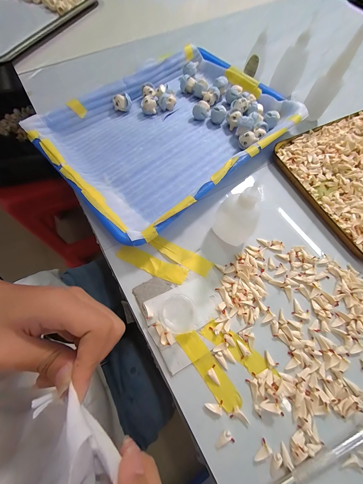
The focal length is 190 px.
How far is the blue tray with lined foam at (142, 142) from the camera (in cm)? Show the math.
Edges: (118, 241), (294, 101)
True size ≈ 33.4 cm
Apparent size = √((294 - 118)² + (241 - 101)²) = 225 px
Depth = focal length × true size / apparent size = 190 × 33.4 / 225 = 28.2 cm
